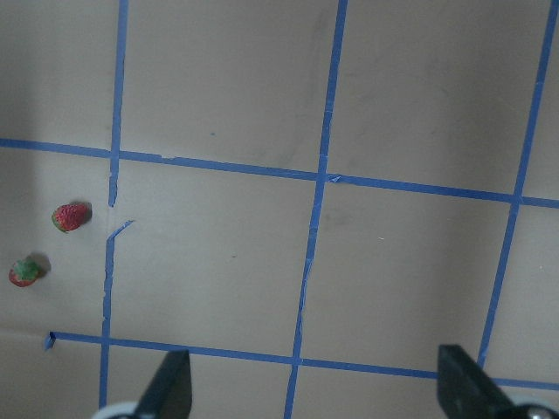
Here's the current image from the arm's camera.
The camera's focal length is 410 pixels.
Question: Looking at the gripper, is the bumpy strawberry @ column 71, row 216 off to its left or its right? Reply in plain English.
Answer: I'm going with left.

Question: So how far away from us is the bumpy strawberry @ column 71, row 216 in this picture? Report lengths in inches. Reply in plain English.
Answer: The camera is 18.3 inches from the bumpy strawberry @ column 71, row 216.

